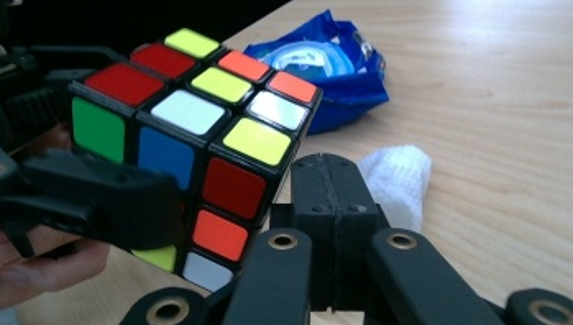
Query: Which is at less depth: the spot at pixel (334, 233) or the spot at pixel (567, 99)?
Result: the spot at pixel (334, 233)
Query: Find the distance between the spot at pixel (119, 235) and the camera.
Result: approximately 9.4 cm
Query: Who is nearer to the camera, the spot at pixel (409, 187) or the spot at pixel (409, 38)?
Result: the spot at pixel (409, 187)
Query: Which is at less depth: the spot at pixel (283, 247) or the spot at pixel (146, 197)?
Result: the spot at pixel (283, 247)
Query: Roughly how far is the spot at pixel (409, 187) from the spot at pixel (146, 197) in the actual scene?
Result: approximately 14.1 cm
